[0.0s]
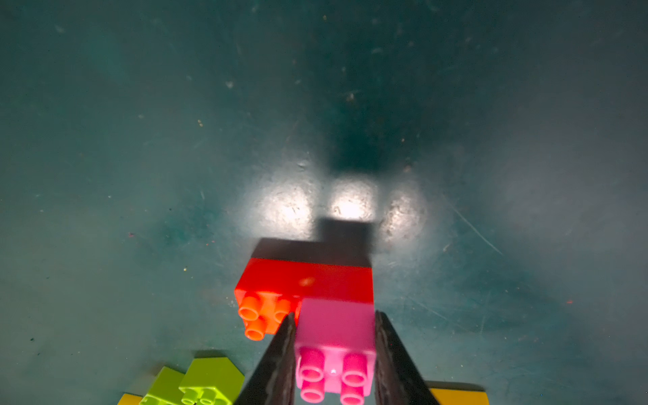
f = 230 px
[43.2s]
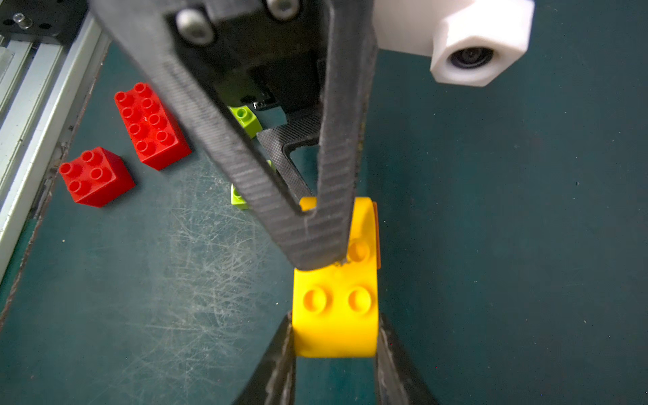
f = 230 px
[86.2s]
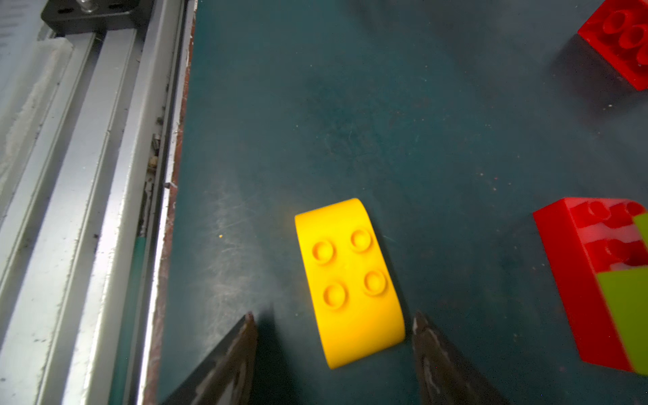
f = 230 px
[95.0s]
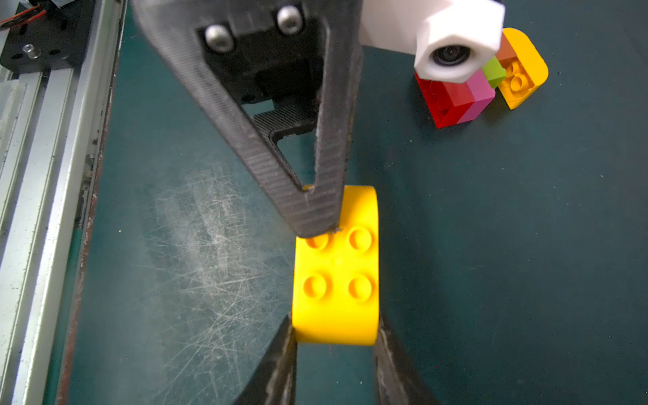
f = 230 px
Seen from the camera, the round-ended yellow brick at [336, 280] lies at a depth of 8.8 centimeters.
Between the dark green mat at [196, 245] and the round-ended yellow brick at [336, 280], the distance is 15.1 centimeters.
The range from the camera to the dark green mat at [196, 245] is 18.8 centimeters.
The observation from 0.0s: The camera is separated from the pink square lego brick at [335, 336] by 8.5 centimeters.
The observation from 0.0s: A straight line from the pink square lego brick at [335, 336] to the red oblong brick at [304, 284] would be 2.7 centimeters long.
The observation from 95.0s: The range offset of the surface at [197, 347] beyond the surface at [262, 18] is 10.2 centimeters.
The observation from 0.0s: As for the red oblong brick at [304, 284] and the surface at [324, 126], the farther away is the red oblong brick at [304, 284].
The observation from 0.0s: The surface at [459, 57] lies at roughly 6.8 centimeters from the camera.
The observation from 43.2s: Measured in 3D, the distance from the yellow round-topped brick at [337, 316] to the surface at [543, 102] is 30.3 centimeters.
